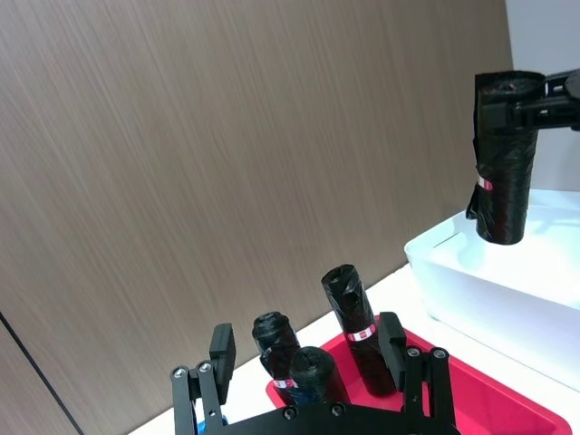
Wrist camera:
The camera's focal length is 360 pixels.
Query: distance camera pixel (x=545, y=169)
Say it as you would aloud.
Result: seventy-nine centimetres
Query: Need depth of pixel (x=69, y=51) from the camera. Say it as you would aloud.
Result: forty-three centimetres
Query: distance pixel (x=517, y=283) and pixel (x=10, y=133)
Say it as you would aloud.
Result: seventy-two centimetres
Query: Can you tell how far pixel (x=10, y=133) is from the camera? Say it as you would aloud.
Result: forty-one centimetres
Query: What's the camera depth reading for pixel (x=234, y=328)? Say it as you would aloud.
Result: fifty-six centimetres
